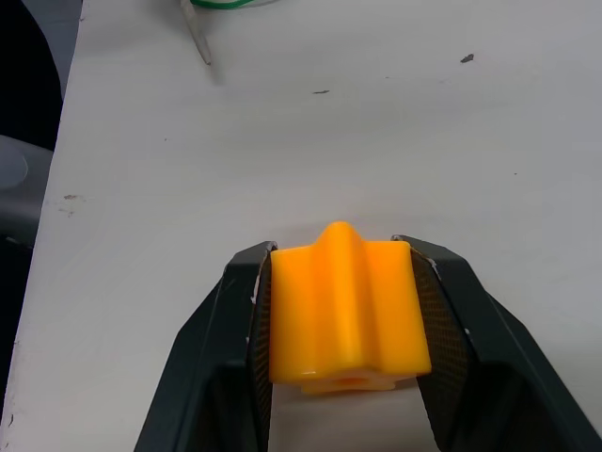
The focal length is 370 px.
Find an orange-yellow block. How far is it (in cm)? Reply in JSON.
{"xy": [348, 329], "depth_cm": 6.8}
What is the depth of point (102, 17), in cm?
17.6
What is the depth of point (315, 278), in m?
0.08
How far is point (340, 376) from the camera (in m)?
0.07
